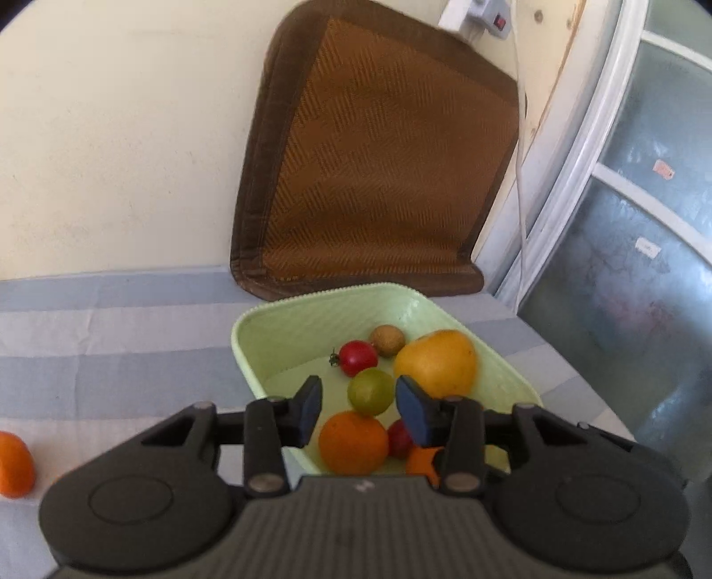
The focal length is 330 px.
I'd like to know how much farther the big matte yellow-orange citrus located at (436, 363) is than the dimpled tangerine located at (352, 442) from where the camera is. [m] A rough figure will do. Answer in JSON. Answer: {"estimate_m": 0.04}
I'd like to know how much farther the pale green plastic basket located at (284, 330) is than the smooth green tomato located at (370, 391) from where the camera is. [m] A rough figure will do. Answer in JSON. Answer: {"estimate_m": 0.04}
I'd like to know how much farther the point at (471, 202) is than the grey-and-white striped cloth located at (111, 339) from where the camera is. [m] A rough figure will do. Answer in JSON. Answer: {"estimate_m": 0.25}
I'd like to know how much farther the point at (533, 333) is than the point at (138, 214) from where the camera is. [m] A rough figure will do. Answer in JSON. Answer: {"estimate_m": 0.15}
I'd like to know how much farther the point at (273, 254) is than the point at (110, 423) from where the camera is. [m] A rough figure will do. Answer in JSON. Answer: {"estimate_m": 0.20}
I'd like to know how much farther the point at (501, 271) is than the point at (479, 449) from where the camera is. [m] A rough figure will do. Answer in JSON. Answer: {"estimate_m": 0.49}
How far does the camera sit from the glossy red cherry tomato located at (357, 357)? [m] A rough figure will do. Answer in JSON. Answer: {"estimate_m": 0.24}
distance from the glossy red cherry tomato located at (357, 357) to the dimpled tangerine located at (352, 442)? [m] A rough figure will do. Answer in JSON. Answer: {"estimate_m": 0.08}
